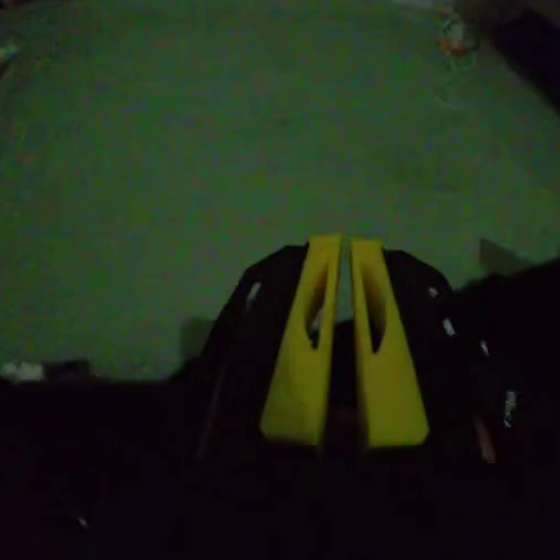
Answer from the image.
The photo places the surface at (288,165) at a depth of 50.0 cm.
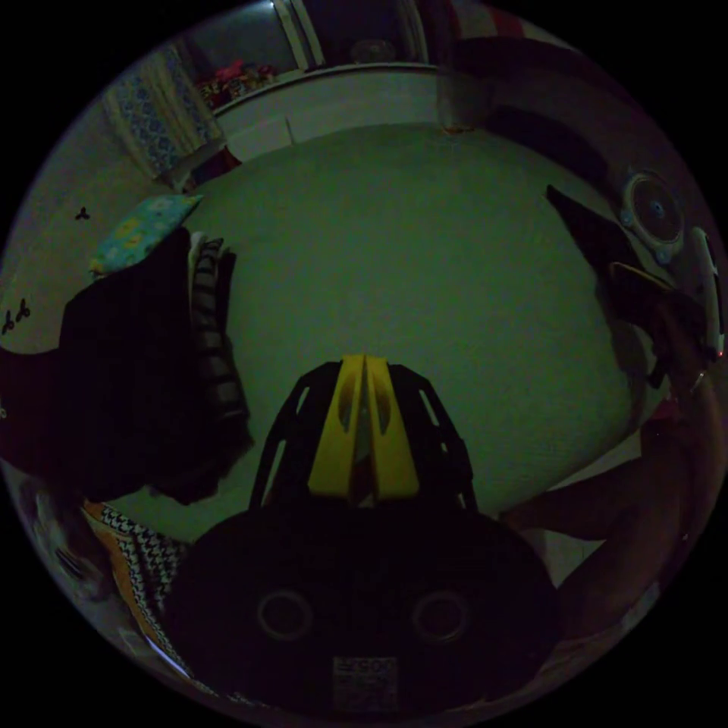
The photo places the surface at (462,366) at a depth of 26.2 cm.
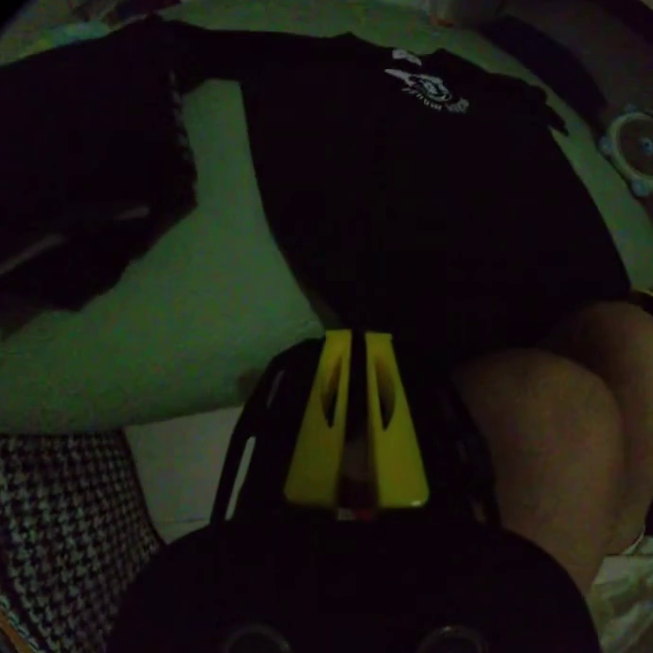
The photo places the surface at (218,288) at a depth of 26.2 cm.
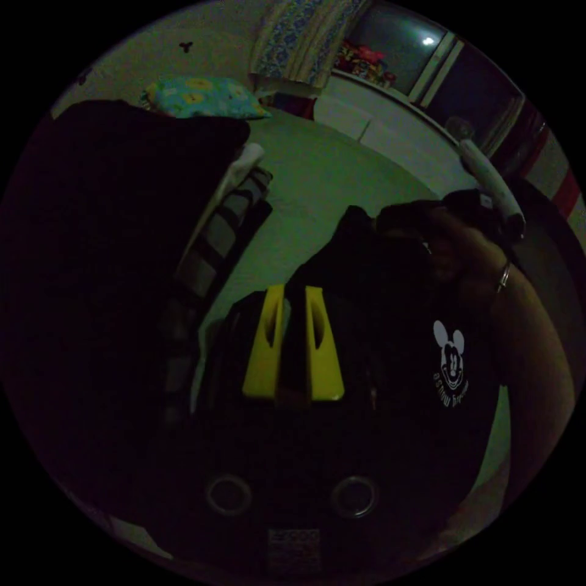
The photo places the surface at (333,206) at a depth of 34.2 cm.
